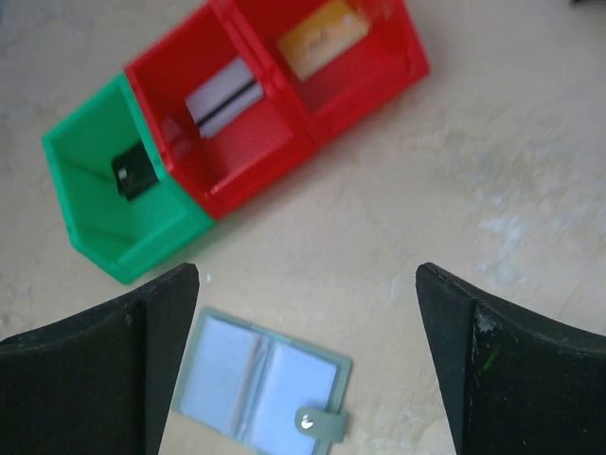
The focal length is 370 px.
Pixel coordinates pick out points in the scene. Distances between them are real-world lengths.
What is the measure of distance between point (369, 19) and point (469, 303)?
34.8 cm

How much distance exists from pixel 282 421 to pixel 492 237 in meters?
0.24

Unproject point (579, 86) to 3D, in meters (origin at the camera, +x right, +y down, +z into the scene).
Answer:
(0.224, -0.121, 0.304)

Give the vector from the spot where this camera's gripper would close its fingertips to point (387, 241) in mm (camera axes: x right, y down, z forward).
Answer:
(71, -8, 180)

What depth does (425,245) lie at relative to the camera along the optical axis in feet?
1.04

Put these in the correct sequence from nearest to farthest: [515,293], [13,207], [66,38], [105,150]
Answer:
1. [515,293]
2. [105,150]
3. [13,207]
4. [66,38]

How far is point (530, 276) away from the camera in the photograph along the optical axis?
287 millimetres

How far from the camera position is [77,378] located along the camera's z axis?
0.240 feet

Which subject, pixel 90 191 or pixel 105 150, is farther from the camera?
pixel 105 150

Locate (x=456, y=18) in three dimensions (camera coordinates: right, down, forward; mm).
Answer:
(142, -205, 352)

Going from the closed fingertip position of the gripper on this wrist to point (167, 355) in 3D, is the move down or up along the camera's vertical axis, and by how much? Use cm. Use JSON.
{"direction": "down", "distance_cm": 2.4}

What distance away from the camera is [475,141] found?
0.32 metres

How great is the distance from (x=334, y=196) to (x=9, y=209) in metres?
0.47

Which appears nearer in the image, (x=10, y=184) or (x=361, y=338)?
(x=361, y=338)

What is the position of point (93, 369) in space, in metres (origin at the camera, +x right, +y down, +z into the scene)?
(-0.046, 0.029, 0.078)

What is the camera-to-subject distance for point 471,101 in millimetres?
332

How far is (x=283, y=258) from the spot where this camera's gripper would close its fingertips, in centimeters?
21.1

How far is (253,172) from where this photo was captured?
0.34 metres

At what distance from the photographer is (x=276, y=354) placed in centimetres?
34.1

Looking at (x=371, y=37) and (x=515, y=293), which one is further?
(x=371, y=37)

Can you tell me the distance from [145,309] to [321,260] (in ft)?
0.82

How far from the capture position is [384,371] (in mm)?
308

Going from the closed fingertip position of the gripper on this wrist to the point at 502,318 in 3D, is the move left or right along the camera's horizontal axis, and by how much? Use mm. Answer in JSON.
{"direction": "right", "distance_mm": 48}

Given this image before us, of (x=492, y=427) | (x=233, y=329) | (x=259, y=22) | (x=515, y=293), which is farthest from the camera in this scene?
(x=259, y=22)

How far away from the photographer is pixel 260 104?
0.40 meters

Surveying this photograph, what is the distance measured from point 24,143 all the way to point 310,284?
1.592ft

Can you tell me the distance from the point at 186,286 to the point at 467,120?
294mm
